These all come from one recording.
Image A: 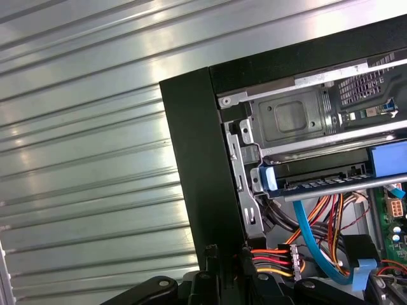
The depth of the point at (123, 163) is 0.374 meters.
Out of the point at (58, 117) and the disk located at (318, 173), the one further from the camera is the point at (58, 117).
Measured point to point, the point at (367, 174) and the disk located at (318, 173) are 0.034 meters apart.
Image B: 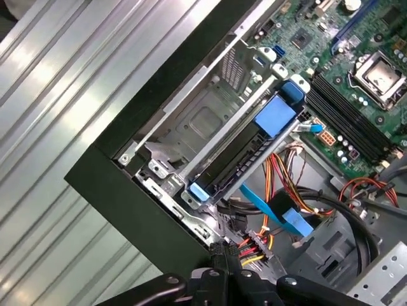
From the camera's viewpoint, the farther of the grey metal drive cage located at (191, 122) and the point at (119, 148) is the grey metal drive cage located at (191, 122).
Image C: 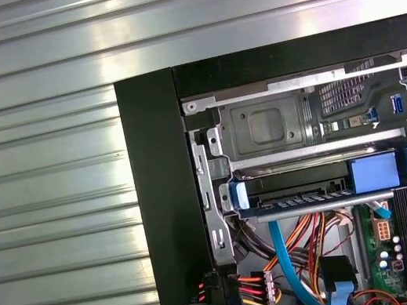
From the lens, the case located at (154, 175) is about 0.184 meters away.
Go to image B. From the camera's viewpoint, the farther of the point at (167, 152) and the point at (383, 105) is the point at (383, 105).
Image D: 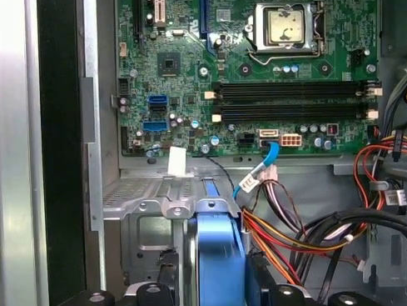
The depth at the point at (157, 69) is 0.313 meters.
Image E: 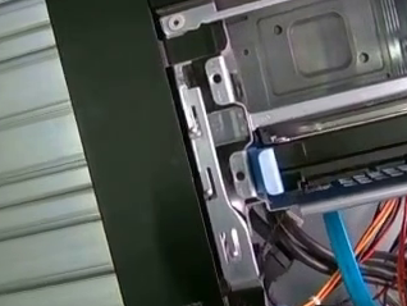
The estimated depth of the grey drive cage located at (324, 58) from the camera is 0.337 meters.
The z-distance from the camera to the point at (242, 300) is 0.187 meters.
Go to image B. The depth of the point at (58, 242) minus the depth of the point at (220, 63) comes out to 0.087 meters.
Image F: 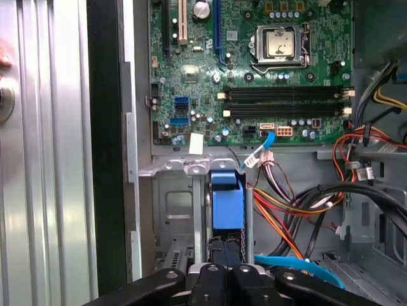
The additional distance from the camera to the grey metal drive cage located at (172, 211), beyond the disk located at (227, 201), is 0.160 meters.
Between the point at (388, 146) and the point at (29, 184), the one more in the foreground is the point at (388, 146).
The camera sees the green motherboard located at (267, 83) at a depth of 0.315 meters.
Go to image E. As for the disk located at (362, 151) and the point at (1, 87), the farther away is the point at (1, 87).
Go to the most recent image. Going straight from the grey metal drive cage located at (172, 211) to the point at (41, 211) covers 0.179 meters.
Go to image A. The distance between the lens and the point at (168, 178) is 0.364 meters.
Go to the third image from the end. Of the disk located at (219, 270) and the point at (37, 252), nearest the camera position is the disk located at (219, 270).
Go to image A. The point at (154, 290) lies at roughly 0.096 meters from the camera.
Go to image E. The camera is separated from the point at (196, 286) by 0.182 meters.
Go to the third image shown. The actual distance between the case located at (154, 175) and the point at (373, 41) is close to 0.146 meters.
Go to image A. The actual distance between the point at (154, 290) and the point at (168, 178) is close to 0.271 meters.
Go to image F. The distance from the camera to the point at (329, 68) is 0.313 meters.
